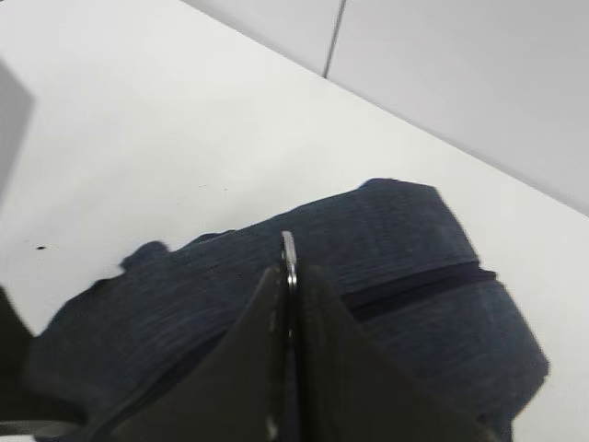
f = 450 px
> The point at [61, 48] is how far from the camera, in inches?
22.3 inches.
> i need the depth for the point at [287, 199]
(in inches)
17.6 inches.
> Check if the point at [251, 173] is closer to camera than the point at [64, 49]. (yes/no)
Yes.
